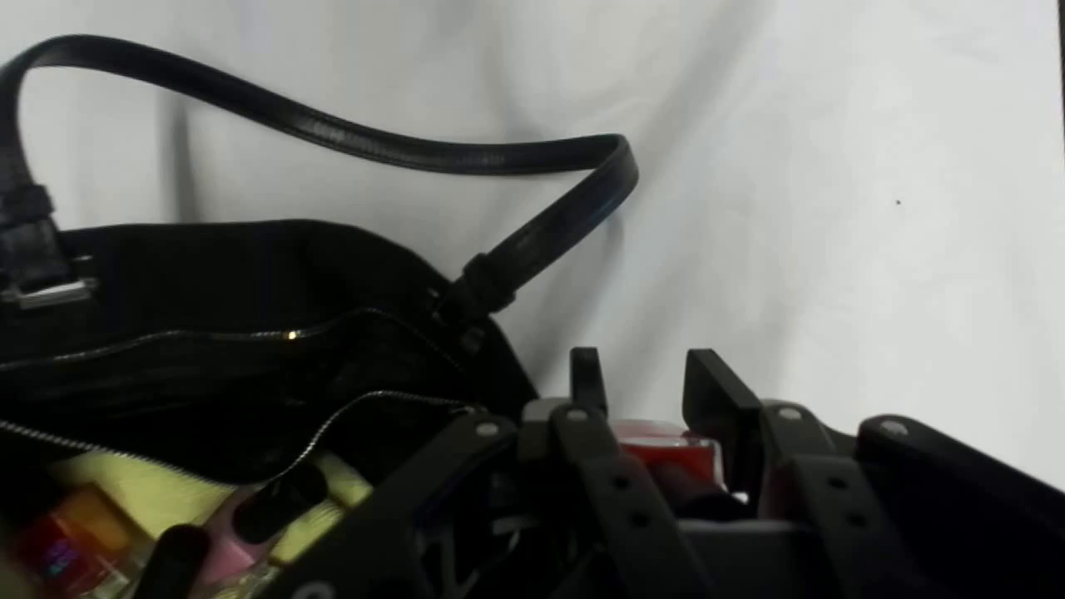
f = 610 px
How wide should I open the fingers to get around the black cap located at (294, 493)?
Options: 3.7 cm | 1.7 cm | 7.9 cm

1.7 cm

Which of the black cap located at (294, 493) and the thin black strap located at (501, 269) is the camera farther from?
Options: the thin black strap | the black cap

the black cap

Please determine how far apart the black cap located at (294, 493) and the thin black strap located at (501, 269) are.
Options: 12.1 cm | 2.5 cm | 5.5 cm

12.1 cm

